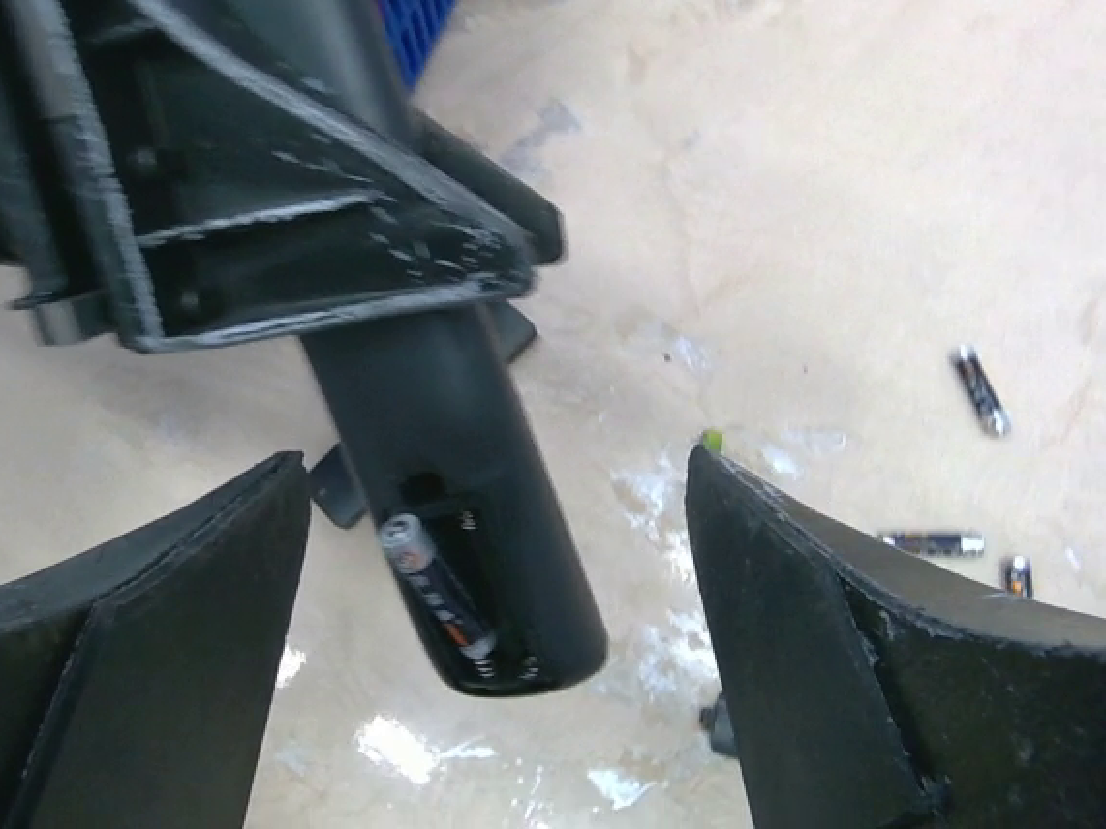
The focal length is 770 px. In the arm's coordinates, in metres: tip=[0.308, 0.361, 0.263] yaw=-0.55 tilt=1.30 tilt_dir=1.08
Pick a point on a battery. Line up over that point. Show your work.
Battery: pixel (405, 543)
Spot straight below the gripper: (521, 501)
Offset right in the image ≈ -0.025 m
Offset up in the image ≈ -0.009 m
Image right, in the arm's axes = (cos(yaw), sin(yaw)) = (cos(-0.55), sin(-0.55)) = (0.853, -0.523)
Image up, in the arm's axes = (-sin(yaw), cos(yaw)) = (0.523, 0.853)
Move = offset right × image right + offset up × image up = -0.025 × (0.853, -0.523) + (-0.009) × (0.523, 0.853) = (-0.026, 0.005) m
New position = tip + move = (0.308, 0.361) + (-0.026, 0.005) = (0.282, 0.366) m
Length of the move = √((-0.026)² + 0.005²) = 0.026 m
Already lined up (within 0.02 m)? 0.026 ≥ 0.02, so no
